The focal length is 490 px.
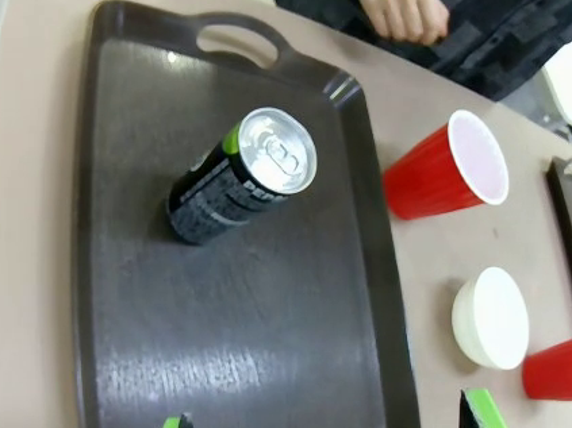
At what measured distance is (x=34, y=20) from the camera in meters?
0.332

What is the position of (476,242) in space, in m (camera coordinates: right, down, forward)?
(0.245, 0.035, 0.598)

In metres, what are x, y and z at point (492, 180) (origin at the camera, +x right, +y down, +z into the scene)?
(0.204, -0.034, 0.455)

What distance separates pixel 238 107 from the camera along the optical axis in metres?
0.427

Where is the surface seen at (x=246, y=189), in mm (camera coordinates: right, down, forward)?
(-22, -14, 272)

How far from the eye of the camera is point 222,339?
1.148 feet

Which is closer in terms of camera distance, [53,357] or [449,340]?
[53,357]

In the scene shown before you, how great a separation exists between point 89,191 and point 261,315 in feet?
0.527

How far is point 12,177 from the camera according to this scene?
29.4 centimetres

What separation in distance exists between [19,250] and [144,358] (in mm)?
110

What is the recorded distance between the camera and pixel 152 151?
1.190 ft

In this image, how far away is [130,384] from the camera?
301mm

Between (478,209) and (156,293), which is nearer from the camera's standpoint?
(156,293)

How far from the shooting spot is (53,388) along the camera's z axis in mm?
272

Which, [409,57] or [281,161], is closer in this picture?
[281,161]

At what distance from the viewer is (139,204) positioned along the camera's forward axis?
0.344 metres

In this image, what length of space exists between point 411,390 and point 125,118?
1.098ft

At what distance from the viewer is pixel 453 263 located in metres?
0.553

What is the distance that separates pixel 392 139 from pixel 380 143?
2.5 centimetres

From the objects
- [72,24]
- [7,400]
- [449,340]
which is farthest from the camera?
[449,340]

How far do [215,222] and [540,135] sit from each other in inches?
31.37

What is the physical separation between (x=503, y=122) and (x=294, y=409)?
619 mm

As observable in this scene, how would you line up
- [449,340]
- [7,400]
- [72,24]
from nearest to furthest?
[7,400] < [72,24] < [449,340]
